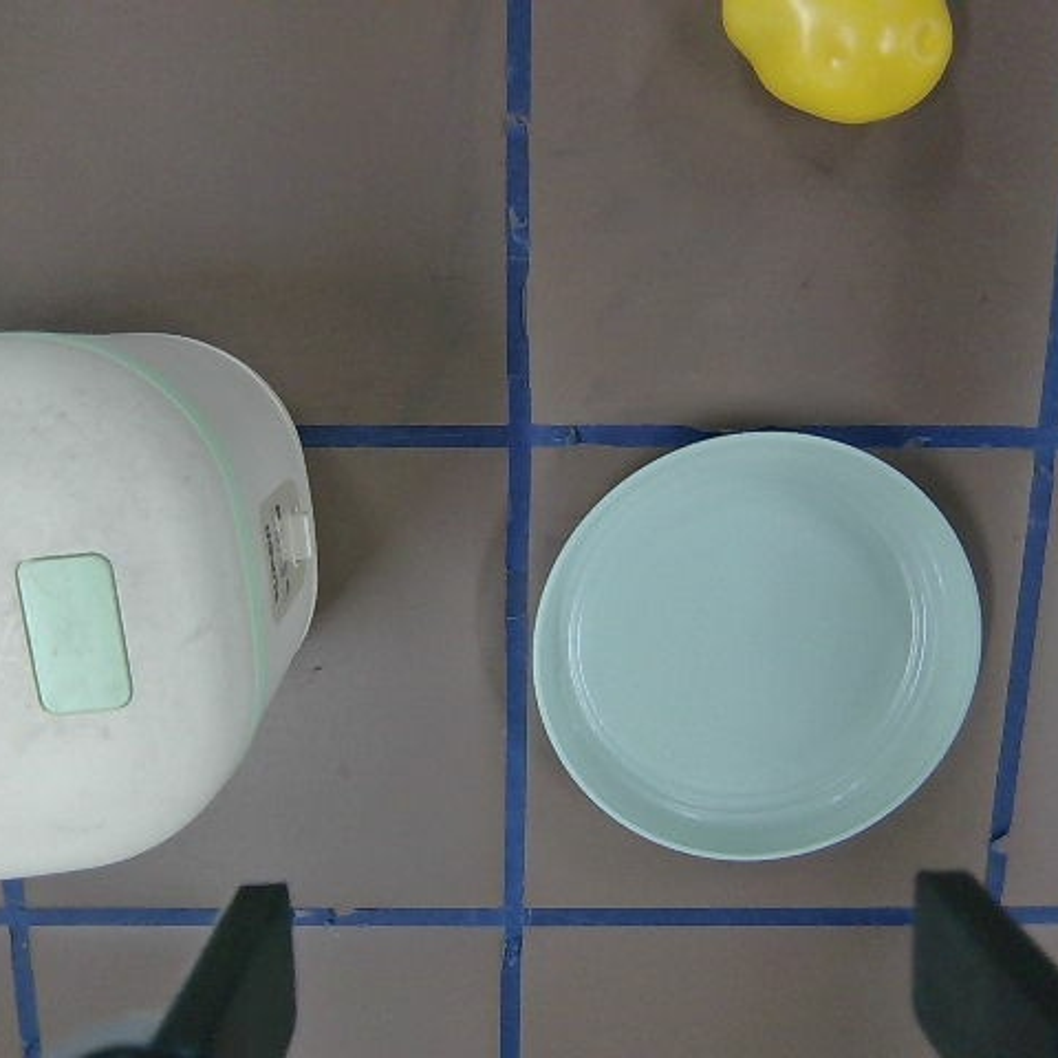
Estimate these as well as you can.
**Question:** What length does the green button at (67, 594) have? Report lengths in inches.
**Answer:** Roughly 1.8 inches at its longest.

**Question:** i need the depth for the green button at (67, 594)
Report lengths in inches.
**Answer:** Depth: 11.0 inches.

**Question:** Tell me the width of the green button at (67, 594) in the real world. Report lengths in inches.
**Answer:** Probably around 1.0 inches.

